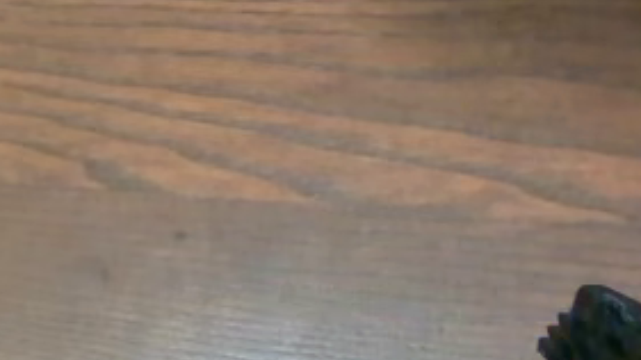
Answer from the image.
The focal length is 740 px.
Input: Judge whether the surface at [160, 235] lies more than 800 mm away from the camera. Return JSON.
Output: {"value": false}
Input: What depth does the camera see the surface at [455, 270] at? I need it in millimeters. Roughly is fine. Return JSON.
Output: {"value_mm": 293}
Input: Based on this photo, what's the distance between the surface at [115, 46] and the surface at [434, 48]? I need it in millimeters. Roughly is fine. Return JSON.
Output: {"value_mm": 138}
